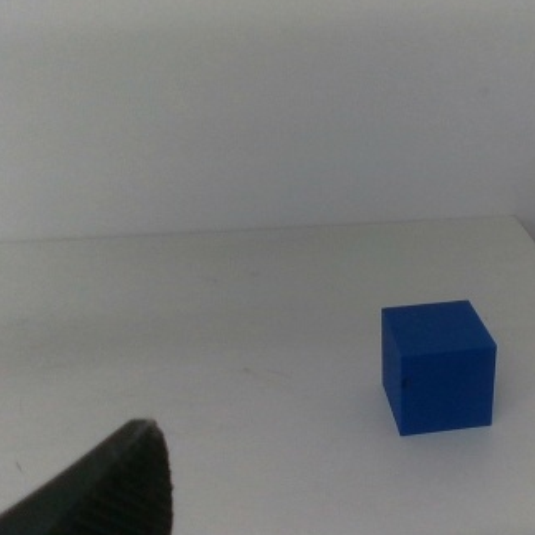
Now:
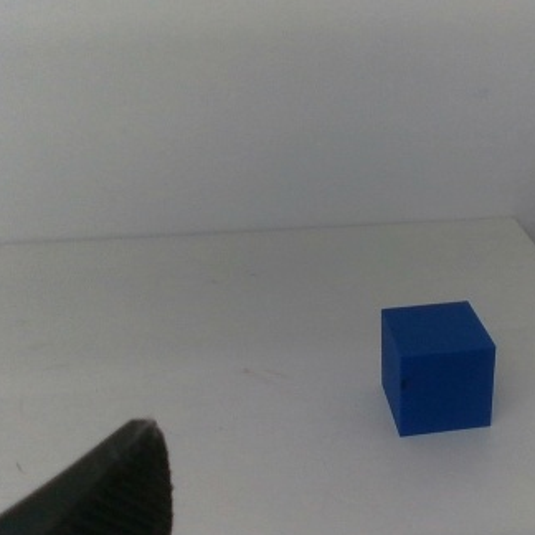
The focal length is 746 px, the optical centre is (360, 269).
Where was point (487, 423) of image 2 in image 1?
[488, 422]
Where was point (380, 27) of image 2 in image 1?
[381, 25]
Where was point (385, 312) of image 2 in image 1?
[386, 311]
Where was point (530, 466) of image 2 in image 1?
[531, 466]
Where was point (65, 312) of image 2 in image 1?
[64, 311]
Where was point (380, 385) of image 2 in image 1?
[381, 384]
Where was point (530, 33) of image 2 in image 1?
[531, 31]
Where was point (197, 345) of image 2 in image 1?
[197, 344]
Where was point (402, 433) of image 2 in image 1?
[402, 432]
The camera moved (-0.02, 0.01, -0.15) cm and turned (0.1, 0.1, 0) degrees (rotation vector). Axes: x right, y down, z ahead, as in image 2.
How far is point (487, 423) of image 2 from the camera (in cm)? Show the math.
Same point in image 1: (488, 422)
Lens distortion: small
Without the rotation = (488, 422) rotated by (-0.1, -0.1, 0) degrees = (487, 423)
Parallax in x = 487 - 487 = 0 px, too small to triangulate
Depth by eye ≈ 40.4 cm
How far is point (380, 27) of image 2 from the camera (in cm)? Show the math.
Same point in image 1: (381, 25)
Lens distortion: small
Without the rotation = (381, 25) rotated by (-0.1, -0.1, 0) degrees = (380, 26)
Parallax in y = 26 - 27 = -1 px, too small to triangulate
Depth by eye ≈ 59.6 cm
